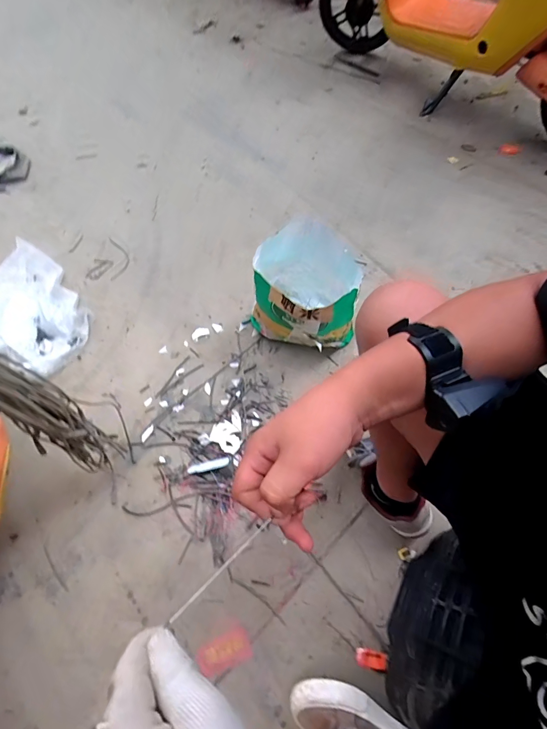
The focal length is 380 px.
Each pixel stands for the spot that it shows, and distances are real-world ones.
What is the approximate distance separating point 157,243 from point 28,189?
0.59 meters

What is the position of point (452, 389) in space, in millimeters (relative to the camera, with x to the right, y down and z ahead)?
(145, 20, 304)

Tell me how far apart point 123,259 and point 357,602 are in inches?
43.13

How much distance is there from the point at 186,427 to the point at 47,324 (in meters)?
0.49

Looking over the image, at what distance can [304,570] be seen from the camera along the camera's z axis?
720mm

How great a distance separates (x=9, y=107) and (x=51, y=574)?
6.223 ft

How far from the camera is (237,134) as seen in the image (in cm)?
143.3

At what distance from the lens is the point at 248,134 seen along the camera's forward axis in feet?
4.73

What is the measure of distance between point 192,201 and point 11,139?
0.95 m

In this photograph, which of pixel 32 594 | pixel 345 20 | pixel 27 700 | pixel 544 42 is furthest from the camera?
pixel 345 20

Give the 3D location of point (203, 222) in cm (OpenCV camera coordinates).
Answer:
(-23.0, -46.6, 122.8)

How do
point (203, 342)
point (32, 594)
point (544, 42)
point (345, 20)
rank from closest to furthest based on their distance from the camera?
1. point (32, 594)
2. point (203, 342)
3. point (544, 42)
4. point (345, 20)

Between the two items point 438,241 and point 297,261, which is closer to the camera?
point 297,261

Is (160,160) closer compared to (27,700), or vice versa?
(27,700)

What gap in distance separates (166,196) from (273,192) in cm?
38.5

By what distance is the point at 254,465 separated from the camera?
0.29 m

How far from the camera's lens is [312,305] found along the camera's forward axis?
1028mm

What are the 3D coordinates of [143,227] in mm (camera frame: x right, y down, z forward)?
(-427, -448, 1233)

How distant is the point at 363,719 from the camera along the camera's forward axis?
0.54 m

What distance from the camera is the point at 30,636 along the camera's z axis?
67.8 centimetres

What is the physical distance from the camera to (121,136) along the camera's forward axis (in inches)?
61.24

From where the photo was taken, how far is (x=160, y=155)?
1.33 m

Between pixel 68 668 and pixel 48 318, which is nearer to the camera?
pixel 68 668
